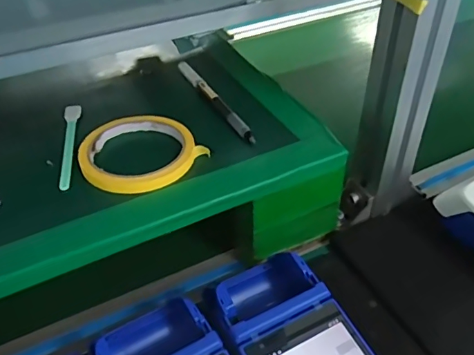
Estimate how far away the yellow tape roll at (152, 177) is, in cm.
39.1
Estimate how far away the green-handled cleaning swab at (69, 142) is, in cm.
40.7
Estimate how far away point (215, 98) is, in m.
0.45
